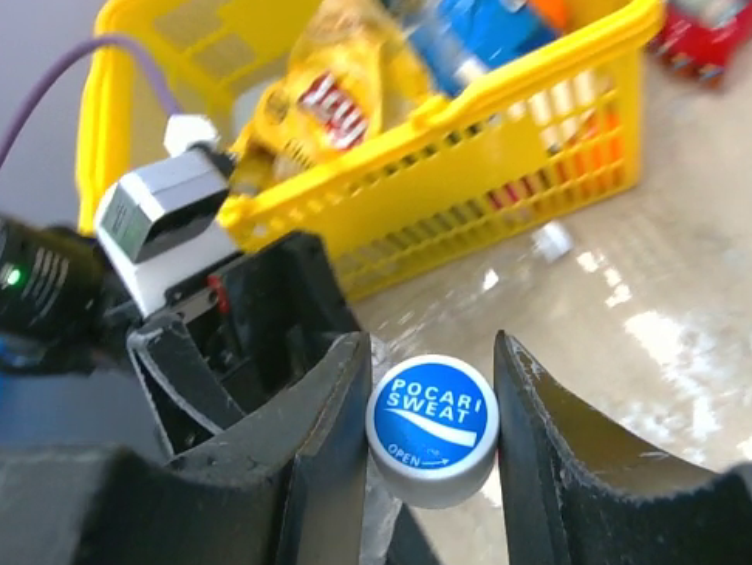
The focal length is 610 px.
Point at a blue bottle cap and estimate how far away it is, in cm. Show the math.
Pixel: (432, 417)
Endpoints: (433, 355), (433, 506)
Apparent size = 506 - 355 = 151 px
Actual size: about 3.3 cm
Distance = focal length * actual size / apparent size = 610 * 3.3 / 151 = 13.3 cm
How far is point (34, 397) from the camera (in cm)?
76.9
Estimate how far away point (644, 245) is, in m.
0.53
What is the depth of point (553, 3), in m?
0.58
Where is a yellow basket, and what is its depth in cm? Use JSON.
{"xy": [539, 140], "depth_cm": 43.5}
